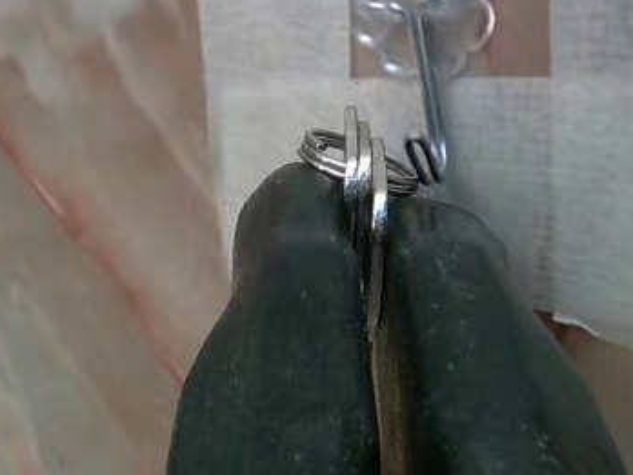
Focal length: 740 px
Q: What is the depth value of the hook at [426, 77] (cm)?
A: 10.6 cm
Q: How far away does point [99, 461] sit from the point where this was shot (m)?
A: 0.221 m
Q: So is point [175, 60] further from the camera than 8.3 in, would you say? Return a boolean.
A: false
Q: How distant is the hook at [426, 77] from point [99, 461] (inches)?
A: 6.5 in
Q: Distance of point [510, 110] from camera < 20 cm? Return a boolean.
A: true
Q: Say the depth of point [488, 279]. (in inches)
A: 3.2 in
